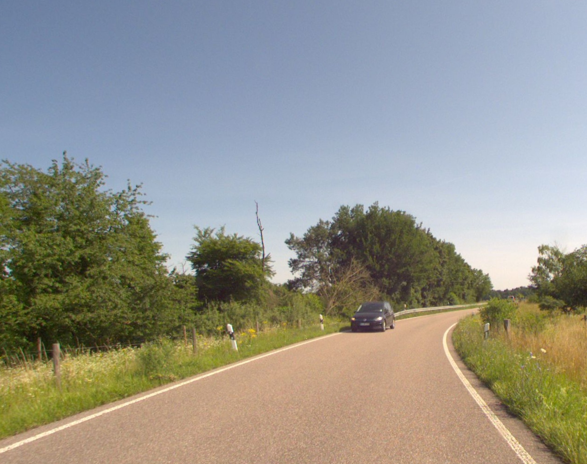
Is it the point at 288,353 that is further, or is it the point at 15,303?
the point at 15,303

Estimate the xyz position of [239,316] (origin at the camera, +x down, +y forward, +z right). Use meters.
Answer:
(4.80, 26.54, -2.90)

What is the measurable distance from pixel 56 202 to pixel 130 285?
6.50 metres

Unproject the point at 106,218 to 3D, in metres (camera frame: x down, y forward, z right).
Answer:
(-0.49, 25.30, -9.06)

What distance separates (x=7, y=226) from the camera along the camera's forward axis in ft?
79.3

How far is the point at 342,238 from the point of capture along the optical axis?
5217 centimetres

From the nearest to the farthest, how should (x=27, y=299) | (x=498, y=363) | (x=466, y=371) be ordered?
(x=498, y=363) → (x=466, y=371) → (x=27, y=299)

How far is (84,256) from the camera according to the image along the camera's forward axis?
25.2m

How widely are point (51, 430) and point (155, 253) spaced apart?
24112 mm

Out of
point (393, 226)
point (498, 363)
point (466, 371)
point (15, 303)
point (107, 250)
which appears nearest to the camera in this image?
point (498, 363)

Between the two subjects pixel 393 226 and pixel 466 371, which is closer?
pixel 466 371

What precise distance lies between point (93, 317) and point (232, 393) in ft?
57.5

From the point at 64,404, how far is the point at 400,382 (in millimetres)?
5335

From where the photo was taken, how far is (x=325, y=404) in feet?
21.0

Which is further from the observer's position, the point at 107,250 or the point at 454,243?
the point at 454,243

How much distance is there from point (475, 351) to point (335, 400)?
5757 mm

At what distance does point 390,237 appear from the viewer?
47.6 meters

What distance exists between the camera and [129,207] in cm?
2575

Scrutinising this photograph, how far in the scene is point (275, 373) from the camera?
982 centimetres

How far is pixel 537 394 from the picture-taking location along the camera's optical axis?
5.34 m

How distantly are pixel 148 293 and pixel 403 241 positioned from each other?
29318 millimetres

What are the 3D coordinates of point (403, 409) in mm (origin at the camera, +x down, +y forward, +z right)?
(2459, 5968, 1567)

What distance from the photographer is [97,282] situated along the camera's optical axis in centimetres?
2293
